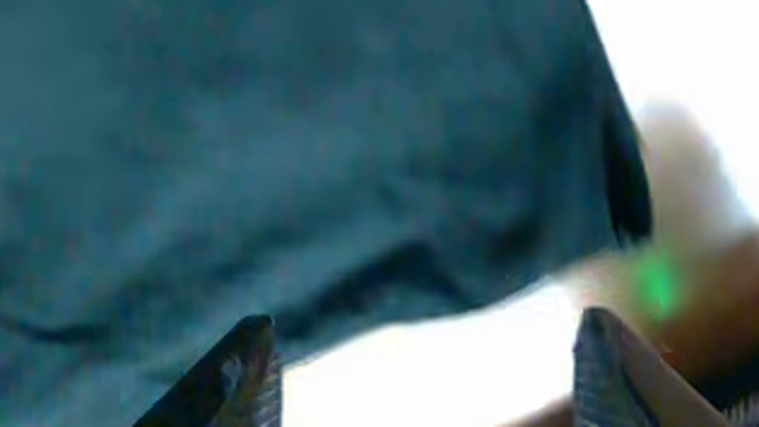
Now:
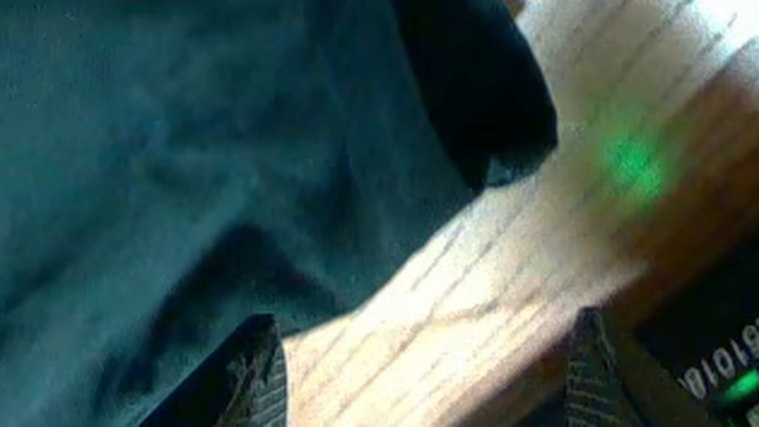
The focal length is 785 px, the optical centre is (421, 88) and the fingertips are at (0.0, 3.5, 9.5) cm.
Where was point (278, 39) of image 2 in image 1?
[511, 126]
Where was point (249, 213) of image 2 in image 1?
[428, 233]
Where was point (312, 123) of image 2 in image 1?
[509, 184]
